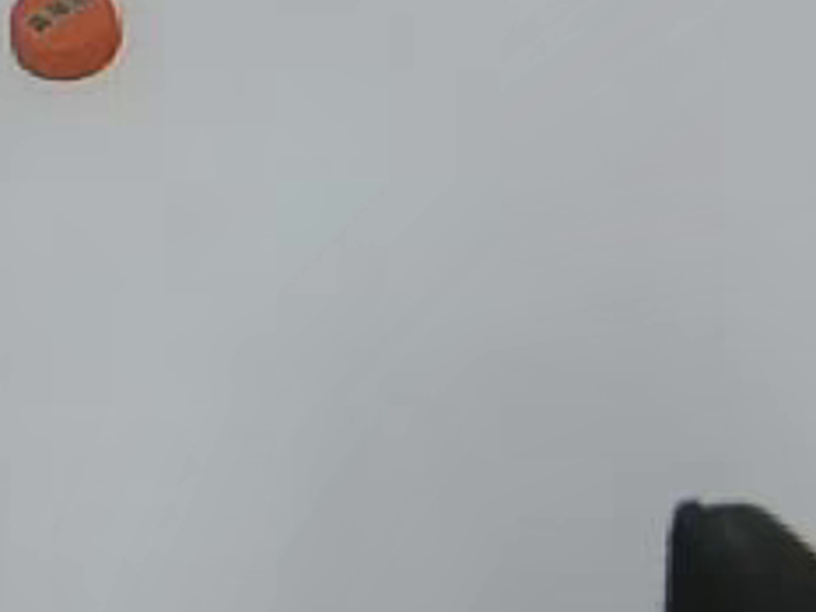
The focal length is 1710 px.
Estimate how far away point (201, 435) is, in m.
0.394
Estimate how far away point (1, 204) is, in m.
0.435
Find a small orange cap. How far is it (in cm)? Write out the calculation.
Position in the image: (61, 19)
Opposite edges: (12, 27), (120, 27)
Size in pixels = 120 - 12 = 108 px
Real size ~ 2.8 cm
Depth = focal length * real size / size in pixels = 1710 * 2.8 / 108 = 44.3 cm
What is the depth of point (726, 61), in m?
0.460
